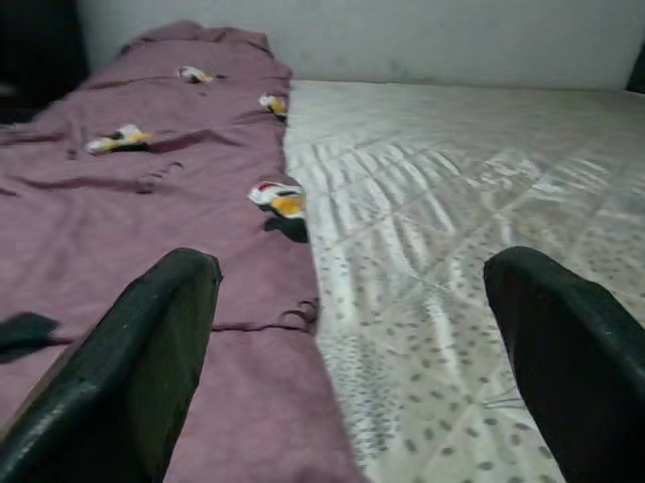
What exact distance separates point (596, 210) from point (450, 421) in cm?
43.7

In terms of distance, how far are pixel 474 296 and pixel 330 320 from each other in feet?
0.452

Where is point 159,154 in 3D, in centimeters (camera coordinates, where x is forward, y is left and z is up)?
(60.2, 23.8, 12.3)

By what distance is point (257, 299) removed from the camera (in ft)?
0.997

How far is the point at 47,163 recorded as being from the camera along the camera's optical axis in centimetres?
57.2

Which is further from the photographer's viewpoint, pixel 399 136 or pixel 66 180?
pixel 399 136

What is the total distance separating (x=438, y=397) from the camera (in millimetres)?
276

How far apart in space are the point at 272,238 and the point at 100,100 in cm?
69.3

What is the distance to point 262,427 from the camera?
20.7 cm

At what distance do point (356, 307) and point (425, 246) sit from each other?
0.139 m

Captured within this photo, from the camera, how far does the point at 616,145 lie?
0.840 metres

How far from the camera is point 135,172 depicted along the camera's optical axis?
0.521 meters

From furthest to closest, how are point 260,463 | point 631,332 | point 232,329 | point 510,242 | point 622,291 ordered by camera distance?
point 510,242
point 622,291
point 232,329
point 260,463
point 631,332

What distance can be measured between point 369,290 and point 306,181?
0.264m

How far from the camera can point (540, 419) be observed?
0.265 feet

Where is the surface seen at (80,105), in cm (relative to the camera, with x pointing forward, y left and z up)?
(83.7, 49.3, 27.1)

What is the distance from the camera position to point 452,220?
0.507m

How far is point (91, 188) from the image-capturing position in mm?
493

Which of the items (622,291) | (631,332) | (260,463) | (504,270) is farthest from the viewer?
(622,291)

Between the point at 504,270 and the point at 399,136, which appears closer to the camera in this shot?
the point at 504,270

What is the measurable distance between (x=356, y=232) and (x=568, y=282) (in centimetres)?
39.6

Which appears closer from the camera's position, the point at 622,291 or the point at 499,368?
the point at 499,368

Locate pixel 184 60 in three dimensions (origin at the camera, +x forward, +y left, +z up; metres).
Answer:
(1.103, 0.369, 0.477)
